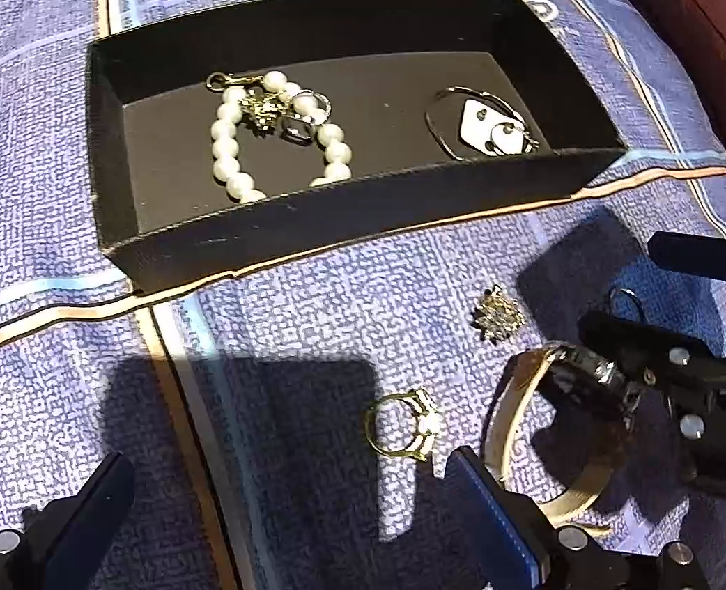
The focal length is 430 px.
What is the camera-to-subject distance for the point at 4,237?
4.91 inches

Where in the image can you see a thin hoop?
(626, 301)

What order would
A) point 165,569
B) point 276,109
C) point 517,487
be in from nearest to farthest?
point 165,569 < point 517,487 < point 276,109

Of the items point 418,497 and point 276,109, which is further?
point 276,109

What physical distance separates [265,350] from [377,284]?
0.152 feet

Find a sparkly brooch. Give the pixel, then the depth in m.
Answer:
[497, 315], 0.159 m

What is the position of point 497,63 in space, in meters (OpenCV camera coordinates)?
(0.079, -0.129, 0.206)

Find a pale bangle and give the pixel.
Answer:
(522, 423)

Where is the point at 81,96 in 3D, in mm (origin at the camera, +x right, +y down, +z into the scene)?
(-128, -100, 156)

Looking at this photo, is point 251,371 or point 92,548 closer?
point 92,548

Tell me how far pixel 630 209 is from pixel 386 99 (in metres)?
0.140

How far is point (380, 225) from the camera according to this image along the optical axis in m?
0.157

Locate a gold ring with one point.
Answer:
[407, 423]

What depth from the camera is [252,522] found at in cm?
12.1

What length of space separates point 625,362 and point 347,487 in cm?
10.4

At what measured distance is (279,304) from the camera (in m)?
0.148

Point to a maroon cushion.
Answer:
(710,40)

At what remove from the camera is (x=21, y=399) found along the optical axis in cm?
11.4

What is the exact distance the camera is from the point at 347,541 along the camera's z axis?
0.125 metres

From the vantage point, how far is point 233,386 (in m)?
0.135

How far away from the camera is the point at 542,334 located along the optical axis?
0.164m

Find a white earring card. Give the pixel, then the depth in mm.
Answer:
(490, 130), 185 mm

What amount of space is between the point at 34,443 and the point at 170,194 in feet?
0.354
